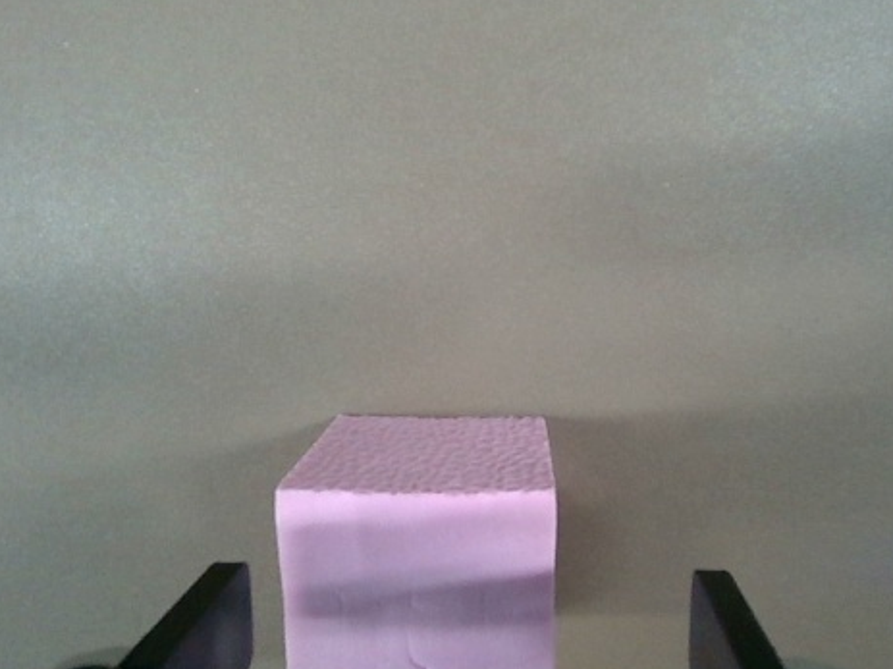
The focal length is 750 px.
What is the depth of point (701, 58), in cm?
19.6
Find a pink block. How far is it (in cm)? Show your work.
Position in the image: (421, 606)
Edge pixels: (283, 587), (555, 585)
Span in pixels = √((555 − 283)² + (587 − 585)²) = 272 px
Real span ≈ 5.7 cm
Distance = focal length × real span / span in pixels = 750 × 5.7 / 272 = 15.7 cm
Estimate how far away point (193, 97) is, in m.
0.20
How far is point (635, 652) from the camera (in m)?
0.22
